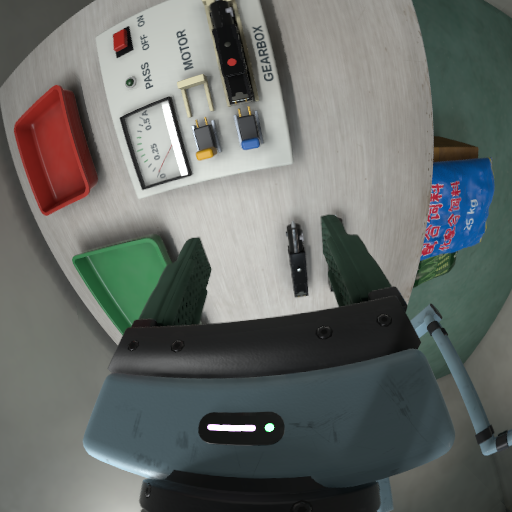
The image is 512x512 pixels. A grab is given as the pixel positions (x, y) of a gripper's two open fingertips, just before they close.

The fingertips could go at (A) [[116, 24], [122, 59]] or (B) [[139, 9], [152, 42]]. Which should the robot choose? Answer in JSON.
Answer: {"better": "A", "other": "misses"}

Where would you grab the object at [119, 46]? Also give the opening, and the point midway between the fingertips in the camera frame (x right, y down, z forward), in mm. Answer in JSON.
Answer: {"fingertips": [[108, 47], [136, 33]], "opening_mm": 39, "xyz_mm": [-153, -246, 149]}

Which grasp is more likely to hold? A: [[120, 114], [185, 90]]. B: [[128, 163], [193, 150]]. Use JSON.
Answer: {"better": "B", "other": "off_balance"}

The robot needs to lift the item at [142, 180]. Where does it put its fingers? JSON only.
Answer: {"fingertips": [[125, 151], [186, 128]]}

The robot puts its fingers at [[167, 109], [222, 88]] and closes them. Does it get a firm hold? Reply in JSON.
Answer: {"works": false, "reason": "misses"}

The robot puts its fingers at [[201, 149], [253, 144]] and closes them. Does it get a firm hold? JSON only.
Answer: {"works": false, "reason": "blocked"}

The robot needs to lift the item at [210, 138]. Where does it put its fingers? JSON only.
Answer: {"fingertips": [[188, 141], [224, 132]]}

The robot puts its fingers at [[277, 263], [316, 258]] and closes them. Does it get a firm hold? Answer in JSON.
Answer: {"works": true}

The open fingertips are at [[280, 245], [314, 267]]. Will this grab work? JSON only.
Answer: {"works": true}

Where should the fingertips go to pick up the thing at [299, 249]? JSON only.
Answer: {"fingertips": [[282, 261], [311, 256]]}

